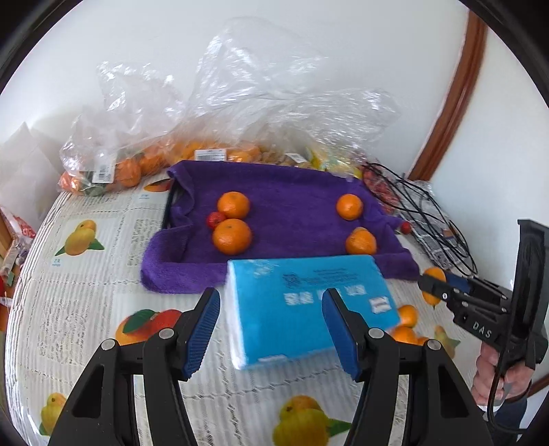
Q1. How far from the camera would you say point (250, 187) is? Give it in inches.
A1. 13.6 in.

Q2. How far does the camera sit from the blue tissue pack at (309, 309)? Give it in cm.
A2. 15.4 cm.

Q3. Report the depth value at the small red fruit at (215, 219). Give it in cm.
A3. 24.7 cm.

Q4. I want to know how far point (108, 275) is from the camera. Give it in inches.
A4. 7.3 in.

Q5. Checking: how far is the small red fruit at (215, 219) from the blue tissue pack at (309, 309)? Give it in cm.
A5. 15.4 cm.

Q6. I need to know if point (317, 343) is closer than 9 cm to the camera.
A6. No.

